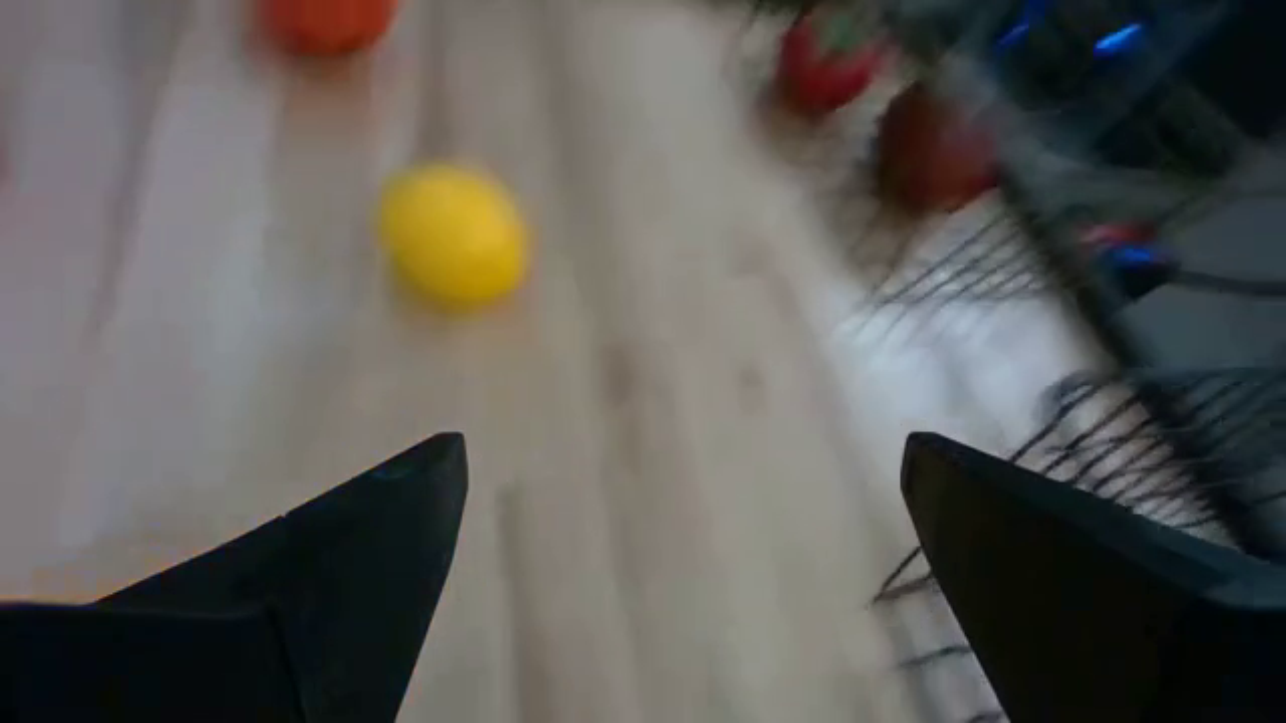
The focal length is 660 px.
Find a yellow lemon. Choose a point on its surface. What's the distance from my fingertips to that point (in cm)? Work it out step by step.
Where the fingertips would meet: at (705, 470), depth ~ 10.9 cm
Yellow lemon: at (453, 231), depth ~ 25.3 cm
Ahead = object depth - fingertip depth = 25.3 - 10.9 = 14.4 cm
Right of the fingertips ~ -8.3 cm
Down from the fingertips ~ -6.7 cm
Total distance = sqrt(ahead**2 + right**2 + down**2) = sqrt(14.4**2 + (-8.3)**2 + (-6.7)**2) = 17.9 cm
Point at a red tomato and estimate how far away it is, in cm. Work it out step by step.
Pixel: (824, 73)
Edges: (780, 47), (865, 89)
Size in the image = sqrt((865 - 780)**2 + (89 - 47)**2) = 95 px
True size ~ 6.4 cm
Depth = focal length * true size / size in the image = 660 * 6.4 / 95 = 44.5 cm
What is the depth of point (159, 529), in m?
0.203
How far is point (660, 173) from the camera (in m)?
0.383
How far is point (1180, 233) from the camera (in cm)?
254.6
